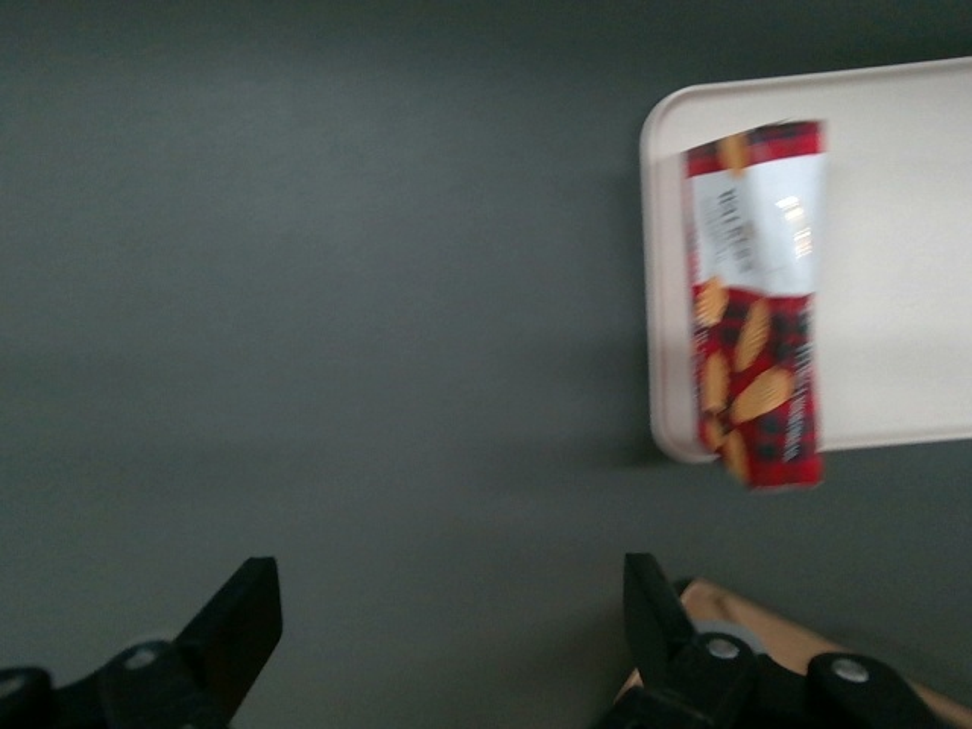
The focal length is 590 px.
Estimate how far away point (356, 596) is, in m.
0.490
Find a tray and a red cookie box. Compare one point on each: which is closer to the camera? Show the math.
Tray: pixel (895, 274), depth ≈ 41.9 cm
Red cookie box: pixel (754, 304), depth ≈ 34.8 cm
Depths: 34.8 < 41.9
Answer: red cookie box
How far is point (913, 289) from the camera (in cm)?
42.1
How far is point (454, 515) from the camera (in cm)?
47.1
